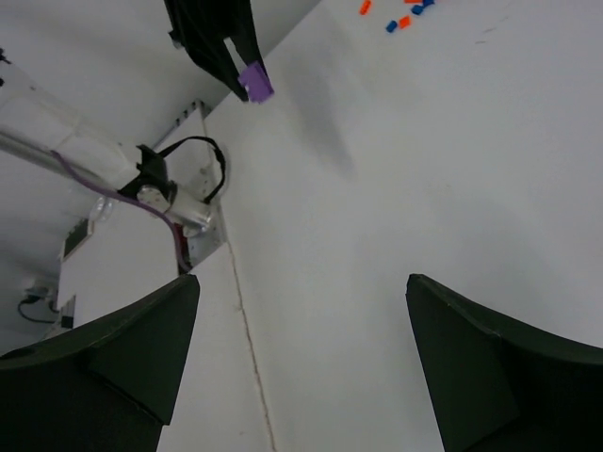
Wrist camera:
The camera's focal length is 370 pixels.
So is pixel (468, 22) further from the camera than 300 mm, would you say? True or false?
true
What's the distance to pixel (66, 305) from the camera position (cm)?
roughly 91.7 cm
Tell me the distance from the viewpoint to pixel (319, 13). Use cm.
roughly 69.7 cm
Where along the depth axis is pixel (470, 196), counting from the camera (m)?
roughly 0.399 m
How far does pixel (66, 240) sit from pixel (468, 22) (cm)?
roughly 113.0 cm
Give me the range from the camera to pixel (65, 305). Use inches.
roughly 36.3 in
